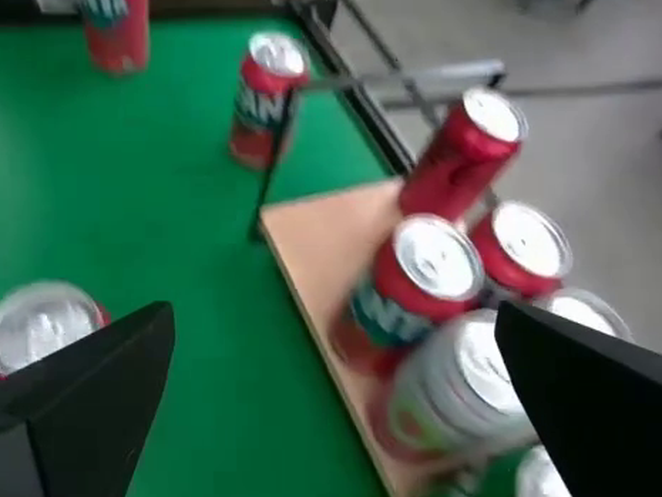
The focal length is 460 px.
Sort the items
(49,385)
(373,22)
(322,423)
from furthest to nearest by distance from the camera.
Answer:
1. (373,22)
2. (322,423)
3. (49,385)

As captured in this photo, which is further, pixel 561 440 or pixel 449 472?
pixel 449 472

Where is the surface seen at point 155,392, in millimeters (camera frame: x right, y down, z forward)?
(-36, 30, 93)

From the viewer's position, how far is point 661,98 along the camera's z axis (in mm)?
2755

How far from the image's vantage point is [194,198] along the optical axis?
44.4cm

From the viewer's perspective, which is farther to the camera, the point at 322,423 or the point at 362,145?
the point at 362,145

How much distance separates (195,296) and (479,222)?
234 mm

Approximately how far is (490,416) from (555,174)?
2.081 meters

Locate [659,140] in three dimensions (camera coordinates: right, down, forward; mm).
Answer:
(1696, -559, 2481)

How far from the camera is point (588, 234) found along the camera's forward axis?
1.911 m

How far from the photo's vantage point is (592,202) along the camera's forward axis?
2.032m

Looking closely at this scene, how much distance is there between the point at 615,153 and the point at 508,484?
2496 mm

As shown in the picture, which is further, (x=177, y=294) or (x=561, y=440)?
(x=177, y=294)

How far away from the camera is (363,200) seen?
445mm

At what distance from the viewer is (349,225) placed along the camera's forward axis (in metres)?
0.424

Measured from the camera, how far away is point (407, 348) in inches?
11.52

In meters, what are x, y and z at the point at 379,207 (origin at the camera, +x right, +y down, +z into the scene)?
(0.045, -0.039, 0.446)

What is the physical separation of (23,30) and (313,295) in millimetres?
455

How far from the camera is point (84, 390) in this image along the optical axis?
67 millimetres

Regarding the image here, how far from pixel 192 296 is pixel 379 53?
2093 millimetres

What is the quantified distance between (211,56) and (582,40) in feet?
10.021

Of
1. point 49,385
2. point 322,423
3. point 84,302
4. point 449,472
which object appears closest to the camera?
point 49,385

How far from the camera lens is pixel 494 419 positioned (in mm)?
232
